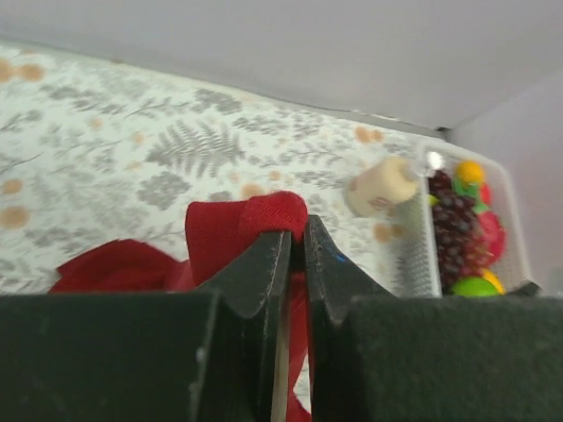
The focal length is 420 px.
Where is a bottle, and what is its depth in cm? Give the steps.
Position in the image: (389, 183)
Opposite edges: (384, 160), (405, 200)
Apparent size = sqrt((405 - 384)^2 + (200 - 160)^2) = 45 px
Real size: about 7.5 cm
Depth = focal length * real size / apparent size = 420 * 7.5 / 45 = 70.0 cm
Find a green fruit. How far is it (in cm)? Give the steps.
Position in the image: (470, 287)
Opposite edges: (451, 288), (493, 285)
Apparent size = sqrt((493 - 451)^2 + (288 - 285)^2) = 42 px
Real size: about 6.6 cm
Depth = focal length * real size / apparent size = 420 * 6.6 / 42 = 66.0 cm
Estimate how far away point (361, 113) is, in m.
0.879
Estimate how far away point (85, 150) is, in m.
0.559
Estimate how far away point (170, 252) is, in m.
0.568
